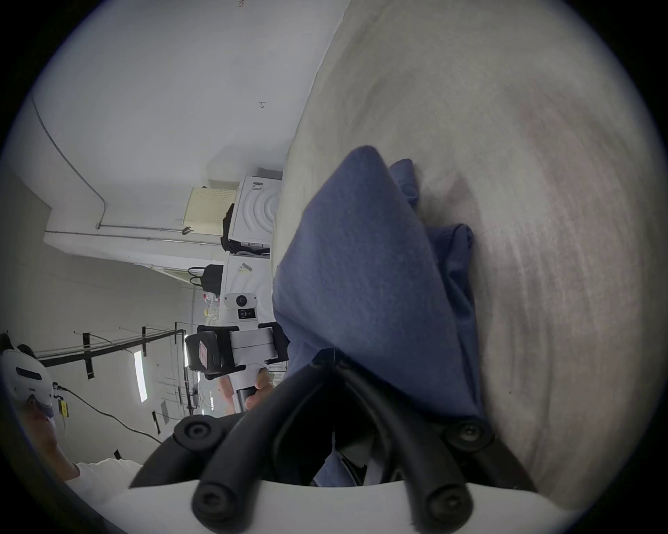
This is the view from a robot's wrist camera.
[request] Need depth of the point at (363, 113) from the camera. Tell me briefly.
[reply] The z-distance from the camera to the point at (363, 113) is 12.7 cm.
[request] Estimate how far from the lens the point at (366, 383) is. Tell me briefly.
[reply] In this image, the depth of the point at (366, 383) is roughly 7.1 cm.
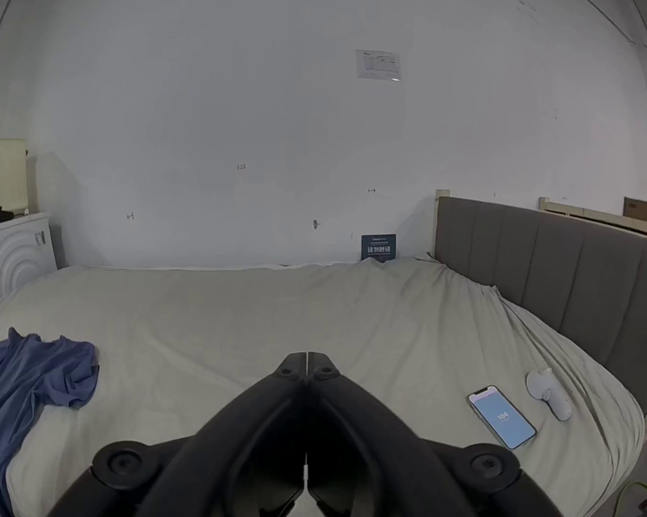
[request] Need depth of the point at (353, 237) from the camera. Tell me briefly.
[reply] The z-distance from the camera to the point at (353, 237) is 126.7 cm.
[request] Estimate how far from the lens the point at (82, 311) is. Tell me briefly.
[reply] In this image, the depth of the point at (82, 311) is roughly 62.3 cm.
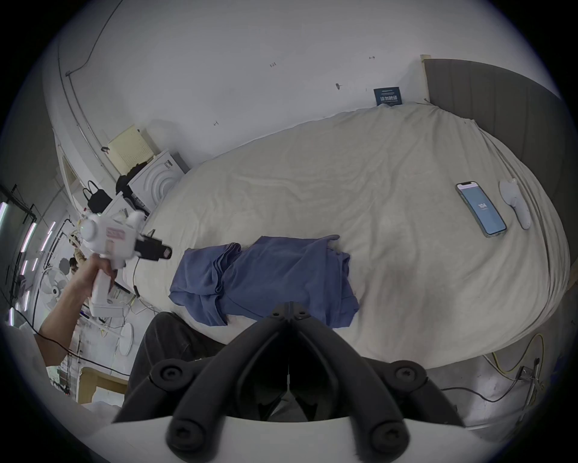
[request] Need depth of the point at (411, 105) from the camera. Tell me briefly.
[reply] The z-distance from the camera to the point at (411, 105) is 60.6 cm.
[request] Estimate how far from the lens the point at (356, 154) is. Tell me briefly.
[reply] In this image, the depth of the point at (356, 154) is roughly 45.7 cm.
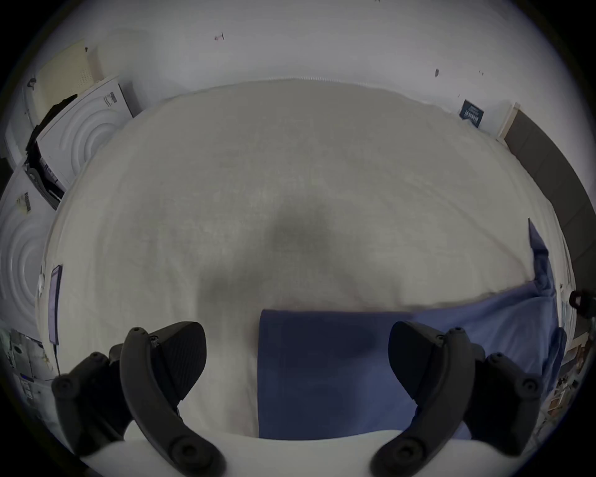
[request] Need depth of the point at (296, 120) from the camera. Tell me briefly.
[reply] The z-distance from the camera to the point at (296, 120) is 19.6 cm.
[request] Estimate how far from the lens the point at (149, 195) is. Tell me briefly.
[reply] In this image, the depth of the point at (149, 195) is roughly 14.3 cm.
